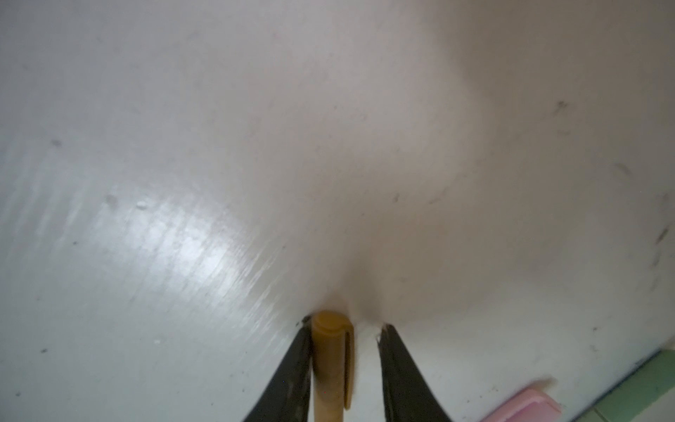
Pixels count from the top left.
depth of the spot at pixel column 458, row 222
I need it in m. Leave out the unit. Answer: 0.091
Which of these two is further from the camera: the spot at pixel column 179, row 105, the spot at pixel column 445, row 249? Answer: spot at pixel column 445, row 249
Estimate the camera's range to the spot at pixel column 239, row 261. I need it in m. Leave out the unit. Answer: 0.080
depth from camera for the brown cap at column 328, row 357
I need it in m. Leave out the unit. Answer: 0.087
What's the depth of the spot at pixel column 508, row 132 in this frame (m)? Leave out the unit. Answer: 0.083
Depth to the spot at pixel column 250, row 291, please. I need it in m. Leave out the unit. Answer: 0.084
